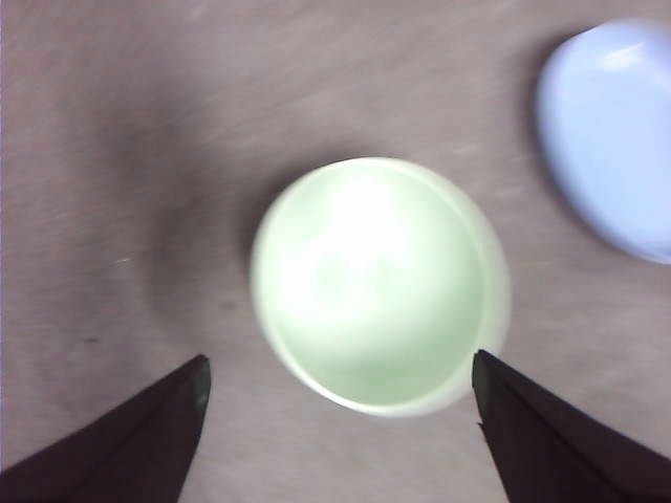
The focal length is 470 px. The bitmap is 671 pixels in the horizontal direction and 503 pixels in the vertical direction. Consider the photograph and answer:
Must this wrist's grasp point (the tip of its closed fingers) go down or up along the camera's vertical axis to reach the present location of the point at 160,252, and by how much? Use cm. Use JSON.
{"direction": "up", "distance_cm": 3.0}

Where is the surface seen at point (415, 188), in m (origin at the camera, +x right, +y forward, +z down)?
(0.042, 0.275, -0.037)

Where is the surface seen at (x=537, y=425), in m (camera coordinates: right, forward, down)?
(0.036, 0.088, 0.032)

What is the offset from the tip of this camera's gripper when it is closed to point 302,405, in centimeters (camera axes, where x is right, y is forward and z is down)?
(-2.5, 15.7, 6.0)

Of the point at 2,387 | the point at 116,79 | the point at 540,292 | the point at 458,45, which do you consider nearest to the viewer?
the point at 2,387

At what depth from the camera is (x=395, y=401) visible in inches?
9.42

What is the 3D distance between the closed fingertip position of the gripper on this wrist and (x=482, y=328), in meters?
0.166

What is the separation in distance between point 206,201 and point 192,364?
19.0 cm

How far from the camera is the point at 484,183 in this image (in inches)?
13.31

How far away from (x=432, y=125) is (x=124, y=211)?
210mm

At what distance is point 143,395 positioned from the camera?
0.099 metres

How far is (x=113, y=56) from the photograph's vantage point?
0.293 metres

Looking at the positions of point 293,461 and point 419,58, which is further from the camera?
point 419,58

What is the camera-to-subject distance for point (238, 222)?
0.292m

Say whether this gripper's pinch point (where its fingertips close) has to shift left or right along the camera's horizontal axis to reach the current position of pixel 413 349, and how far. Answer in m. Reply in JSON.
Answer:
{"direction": "right", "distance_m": 0.040}

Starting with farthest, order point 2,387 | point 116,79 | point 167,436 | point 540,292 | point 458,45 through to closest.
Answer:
1. point 458,45
2. point 540,292
3. point 116,79
4. point 2,387
5. point 167,436

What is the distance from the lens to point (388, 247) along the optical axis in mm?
300

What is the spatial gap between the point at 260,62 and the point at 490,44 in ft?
0.579

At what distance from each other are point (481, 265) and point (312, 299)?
101 mm

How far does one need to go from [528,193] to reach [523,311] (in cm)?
8.6

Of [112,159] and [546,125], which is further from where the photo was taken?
[546,125]

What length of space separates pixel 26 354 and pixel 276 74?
0.221m

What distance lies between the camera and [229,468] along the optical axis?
26.4 cm

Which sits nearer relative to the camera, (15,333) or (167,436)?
(167,436)

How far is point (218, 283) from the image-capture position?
0.925ft

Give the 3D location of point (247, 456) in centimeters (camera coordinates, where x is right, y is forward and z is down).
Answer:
(-5.3, 26.8, 11.4)

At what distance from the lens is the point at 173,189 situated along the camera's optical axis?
11.27 inches
